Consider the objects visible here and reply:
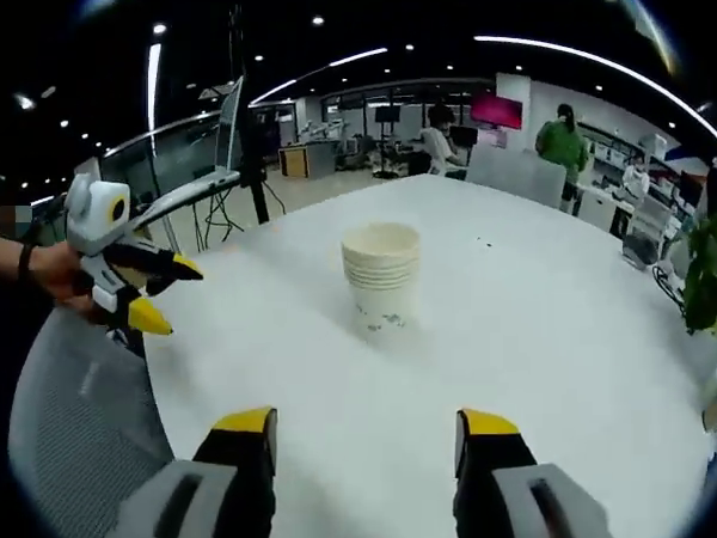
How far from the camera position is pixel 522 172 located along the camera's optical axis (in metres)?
0.826

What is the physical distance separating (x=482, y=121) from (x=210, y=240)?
320.0 cm

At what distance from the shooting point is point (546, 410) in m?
0.169

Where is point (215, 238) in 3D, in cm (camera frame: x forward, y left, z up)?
(244.7, 157.1, 36.4)

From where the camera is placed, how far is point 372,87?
448.7cm

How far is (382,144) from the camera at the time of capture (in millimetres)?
4254

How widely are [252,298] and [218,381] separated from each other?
15.2 centimetres

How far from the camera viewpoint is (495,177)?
3.001ft

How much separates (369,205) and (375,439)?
2.026 ft

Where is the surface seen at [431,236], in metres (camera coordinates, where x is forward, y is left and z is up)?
(0.508, -0.153, 0.070)

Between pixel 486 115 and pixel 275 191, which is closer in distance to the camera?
pixel 486 115

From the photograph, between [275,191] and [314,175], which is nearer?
[275,191]

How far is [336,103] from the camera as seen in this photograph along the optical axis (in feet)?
16.016

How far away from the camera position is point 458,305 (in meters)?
0.318

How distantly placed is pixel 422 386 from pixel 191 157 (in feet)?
19.595

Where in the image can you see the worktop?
[555,331]

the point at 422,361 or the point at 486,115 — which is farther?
the point at 486,115

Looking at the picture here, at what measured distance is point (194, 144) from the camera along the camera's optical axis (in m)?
4.077
